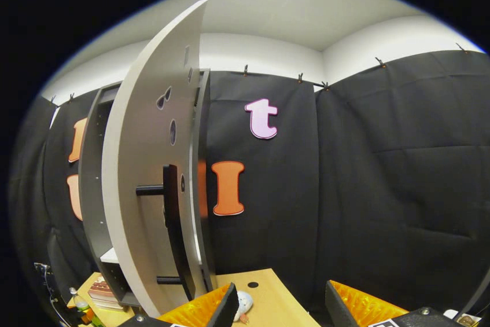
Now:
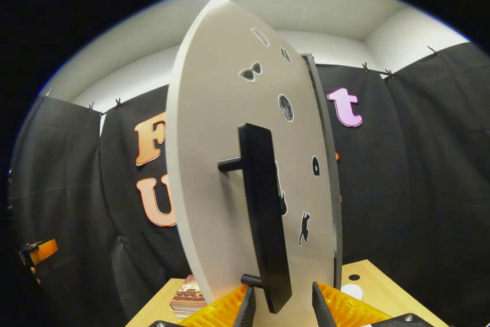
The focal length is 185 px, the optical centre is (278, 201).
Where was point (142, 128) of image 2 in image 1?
[79, 126]
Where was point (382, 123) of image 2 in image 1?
[297, 136]
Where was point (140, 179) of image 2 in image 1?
[70, 175]
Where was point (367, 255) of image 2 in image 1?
[271, 264]
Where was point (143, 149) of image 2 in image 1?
[76, 146]
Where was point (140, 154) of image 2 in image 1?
[73, 151]
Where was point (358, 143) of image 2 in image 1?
[267, 156]
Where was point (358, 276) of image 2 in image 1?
[256, 284]
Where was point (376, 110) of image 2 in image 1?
[294, 123]
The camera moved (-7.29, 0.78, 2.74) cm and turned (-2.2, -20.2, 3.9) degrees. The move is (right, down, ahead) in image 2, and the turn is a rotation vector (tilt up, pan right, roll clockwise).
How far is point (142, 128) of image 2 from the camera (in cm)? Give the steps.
Same point in image 1: (79, 126)
Lens distortion: too large to triangulate
Estimated depth ≈ 34.9 cm
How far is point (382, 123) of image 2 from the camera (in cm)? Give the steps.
Same point in image 1: (297, 136)
Lens distortion: too large to triangulate
Estimated depth ≈ 38.0 cm
